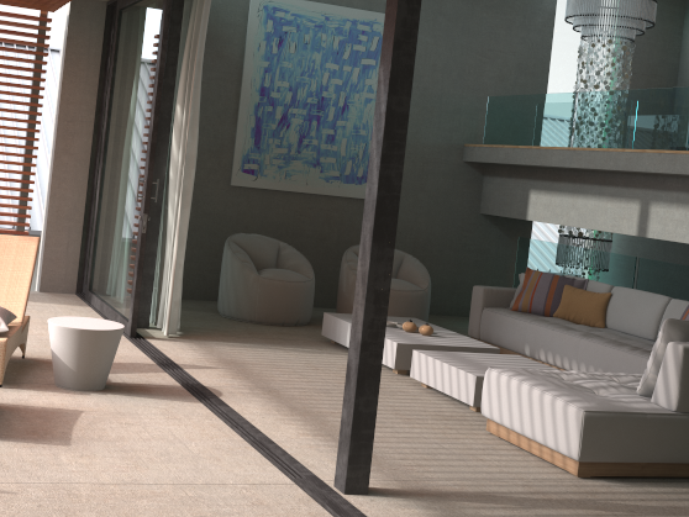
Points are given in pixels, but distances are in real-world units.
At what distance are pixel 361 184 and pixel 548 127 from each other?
2094mm

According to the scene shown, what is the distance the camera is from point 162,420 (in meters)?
6.17

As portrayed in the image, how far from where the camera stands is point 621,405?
240 inches

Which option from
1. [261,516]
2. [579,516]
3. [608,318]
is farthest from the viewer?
[608,318]

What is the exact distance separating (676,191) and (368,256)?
544 cm

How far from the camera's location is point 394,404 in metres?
7.32

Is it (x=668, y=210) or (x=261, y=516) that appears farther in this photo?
(x=668, y=210)

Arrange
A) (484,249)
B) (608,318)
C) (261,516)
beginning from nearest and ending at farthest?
(261,516)
(608,318)
(484,249)

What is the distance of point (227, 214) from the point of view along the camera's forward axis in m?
11.4

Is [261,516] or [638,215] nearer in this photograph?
[261,516]

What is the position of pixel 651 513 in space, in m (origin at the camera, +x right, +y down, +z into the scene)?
(1.47, 1.22, 5.47)

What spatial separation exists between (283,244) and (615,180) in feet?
10.7

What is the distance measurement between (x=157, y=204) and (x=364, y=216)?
14.0 ft

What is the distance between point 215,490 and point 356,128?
7351 mm

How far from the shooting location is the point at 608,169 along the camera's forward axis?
10102 mm

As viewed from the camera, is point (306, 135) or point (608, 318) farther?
point (306, 135)

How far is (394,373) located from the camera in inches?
334

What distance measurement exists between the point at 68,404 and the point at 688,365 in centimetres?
346

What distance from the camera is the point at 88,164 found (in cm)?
1079

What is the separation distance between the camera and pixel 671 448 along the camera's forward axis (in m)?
6.13

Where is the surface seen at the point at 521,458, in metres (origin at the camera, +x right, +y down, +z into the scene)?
(0.98, 1.10, 6.26)

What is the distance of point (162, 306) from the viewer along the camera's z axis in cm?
914

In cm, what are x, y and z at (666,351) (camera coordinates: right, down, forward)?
(177, 50, 623)
